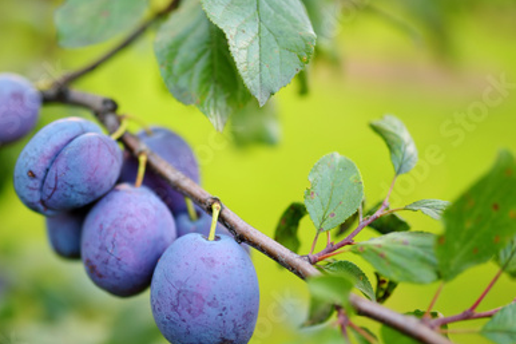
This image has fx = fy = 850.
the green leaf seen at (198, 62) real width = 27 millimeters
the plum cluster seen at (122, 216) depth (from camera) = 304 millimeters
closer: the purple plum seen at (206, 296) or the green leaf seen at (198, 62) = the purple plum
